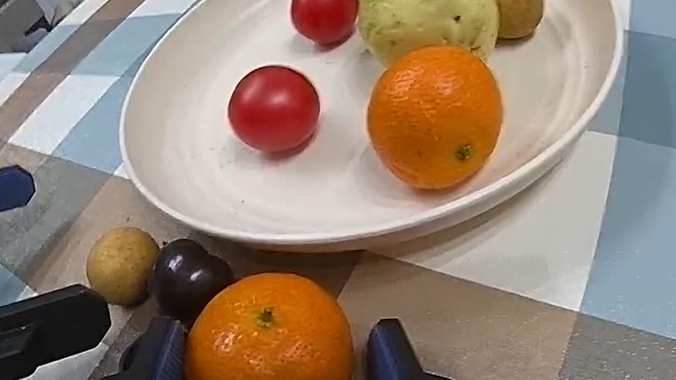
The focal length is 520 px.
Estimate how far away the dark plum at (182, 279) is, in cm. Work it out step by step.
Real size: about 2.2 cm
Edge pixels: (158, 305), (209, 252)
Size in the image = sqrt((209 - 158)^2 + (305 - 252)^2) = 74 px
Depth = focal length * real size / size in the image = 520 * 2.2 / 74 = 15.5 cm
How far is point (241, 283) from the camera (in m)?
0.127
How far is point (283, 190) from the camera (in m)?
0.189
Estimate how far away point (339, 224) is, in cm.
16.9
